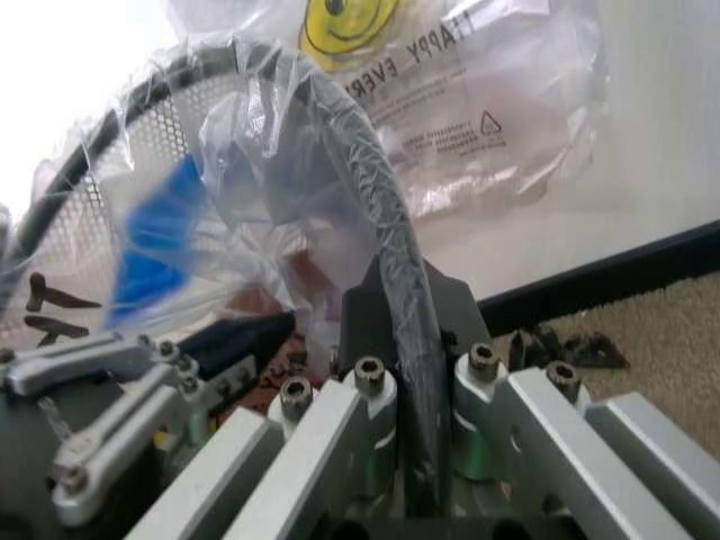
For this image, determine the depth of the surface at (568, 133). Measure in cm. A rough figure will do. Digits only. 28
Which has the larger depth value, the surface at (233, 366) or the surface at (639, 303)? surface at (639, 303)
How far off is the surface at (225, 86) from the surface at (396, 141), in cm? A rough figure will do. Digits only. 25
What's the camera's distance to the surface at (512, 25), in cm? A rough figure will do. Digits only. 27
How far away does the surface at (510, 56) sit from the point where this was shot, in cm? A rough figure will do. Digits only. 28
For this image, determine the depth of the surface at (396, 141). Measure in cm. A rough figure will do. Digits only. 38
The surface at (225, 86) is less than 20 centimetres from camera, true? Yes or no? Yes
